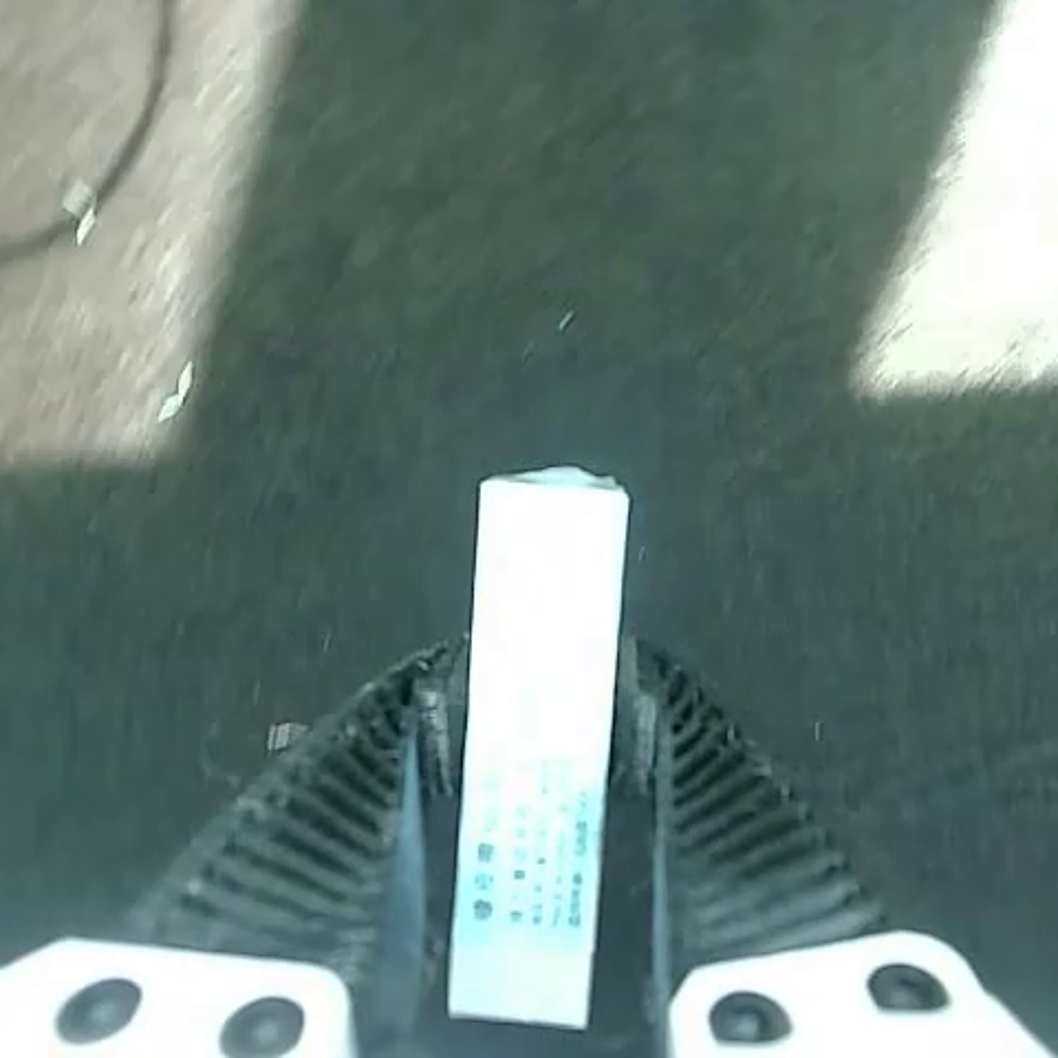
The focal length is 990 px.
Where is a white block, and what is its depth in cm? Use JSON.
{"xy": [547, 594], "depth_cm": 12.0}
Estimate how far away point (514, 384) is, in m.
0.20
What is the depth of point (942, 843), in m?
0.21
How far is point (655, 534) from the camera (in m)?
0.21
